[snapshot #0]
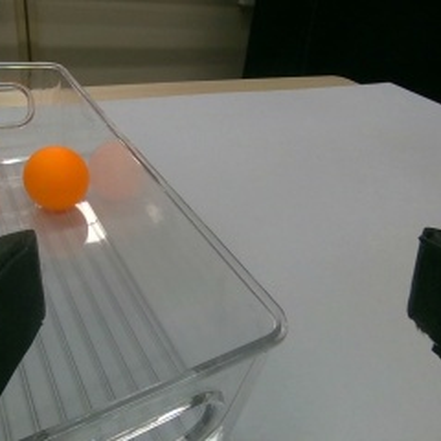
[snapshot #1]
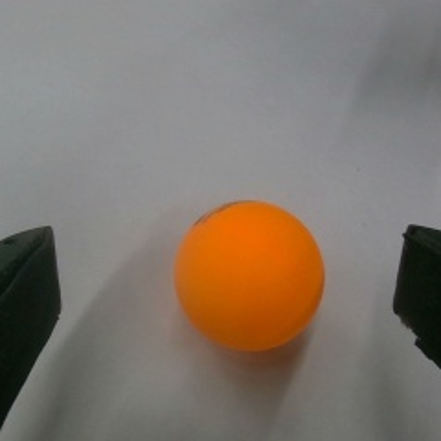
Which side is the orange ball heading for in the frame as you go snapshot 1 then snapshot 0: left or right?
left
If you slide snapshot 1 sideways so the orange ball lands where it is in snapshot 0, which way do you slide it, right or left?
left
